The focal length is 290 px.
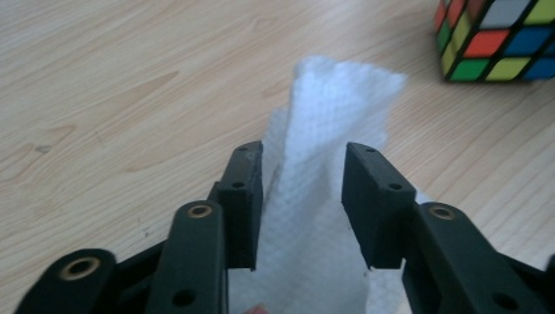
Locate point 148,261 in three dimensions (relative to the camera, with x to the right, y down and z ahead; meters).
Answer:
(-0.031, 0.025, 0.067)

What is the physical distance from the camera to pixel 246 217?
0.077 metres

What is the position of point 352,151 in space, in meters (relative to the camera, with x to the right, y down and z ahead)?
(0.026, -0.002, 0.097)

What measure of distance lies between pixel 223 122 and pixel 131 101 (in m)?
0.065

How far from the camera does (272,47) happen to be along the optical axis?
19.9 centimetres

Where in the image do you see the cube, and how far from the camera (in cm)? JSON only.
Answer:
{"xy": [498, 39], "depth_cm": 14.2}

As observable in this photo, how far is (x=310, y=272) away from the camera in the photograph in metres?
0.106

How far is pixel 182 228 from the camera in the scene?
2.55 inches

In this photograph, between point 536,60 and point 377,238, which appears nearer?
point 377,238

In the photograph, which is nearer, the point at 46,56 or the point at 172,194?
the point at 172,194

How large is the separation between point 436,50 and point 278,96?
0.369ft

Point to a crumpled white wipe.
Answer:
(340, 98)

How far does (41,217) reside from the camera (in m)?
0.149

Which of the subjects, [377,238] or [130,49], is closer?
[377,238]

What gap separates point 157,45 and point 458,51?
19.6cm

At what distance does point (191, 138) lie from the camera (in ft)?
0.550

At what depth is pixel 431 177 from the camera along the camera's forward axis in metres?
0.148

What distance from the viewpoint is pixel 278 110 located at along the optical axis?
0.169 meters

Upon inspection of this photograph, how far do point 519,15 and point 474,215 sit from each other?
0.096 metres
